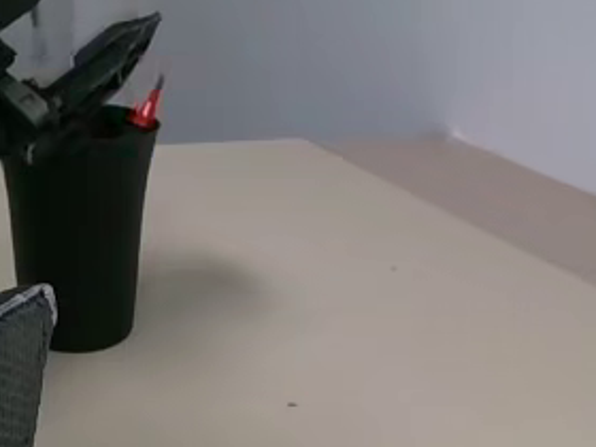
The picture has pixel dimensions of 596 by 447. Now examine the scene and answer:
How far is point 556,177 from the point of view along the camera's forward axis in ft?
2.812

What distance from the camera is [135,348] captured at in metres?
0.447

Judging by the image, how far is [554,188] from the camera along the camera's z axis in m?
0.829

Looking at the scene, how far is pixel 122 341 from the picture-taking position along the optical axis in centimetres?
45.0

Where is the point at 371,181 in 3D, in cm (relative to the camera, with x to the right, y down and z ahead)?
(6.8, -3.8, 78.6)

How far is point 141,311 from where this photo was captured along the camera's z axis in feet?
1.588

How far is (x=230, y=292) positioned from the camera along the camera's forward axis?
0.520 m

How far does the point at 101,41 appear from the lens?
1.195 feet

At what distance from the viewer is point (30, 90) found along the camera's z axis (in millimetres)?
335

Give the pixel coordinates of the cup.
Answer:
(84, 233)
